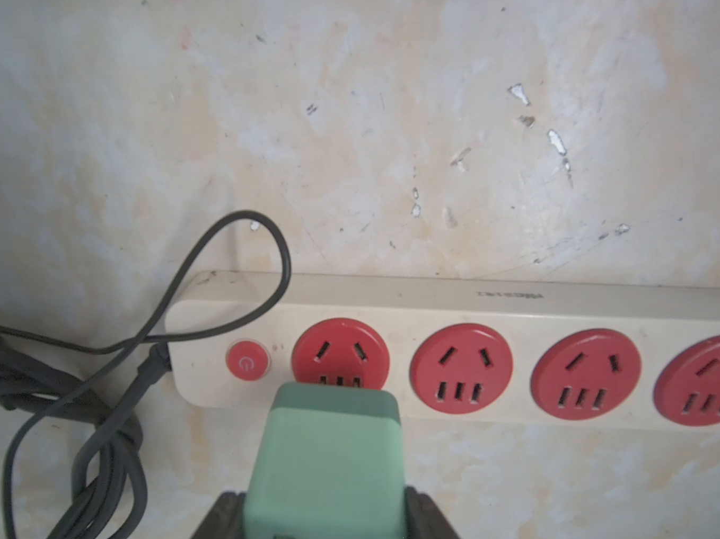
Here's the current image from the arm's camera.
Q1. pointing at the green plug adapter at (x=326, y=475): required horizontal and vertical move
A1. Right by 0.4 cm; up by 1.1 cm

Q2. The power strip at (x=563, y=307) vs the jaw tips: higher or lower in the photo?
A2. Higher

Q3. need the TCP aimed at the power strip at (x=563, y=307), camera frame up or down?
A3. Up

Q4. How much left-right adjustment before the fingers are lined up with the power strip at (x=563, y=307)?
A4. Right by 9.2 cm

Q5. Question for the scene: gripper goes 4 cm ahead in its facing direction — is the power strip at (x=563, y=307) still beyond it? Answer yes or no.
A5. Yes

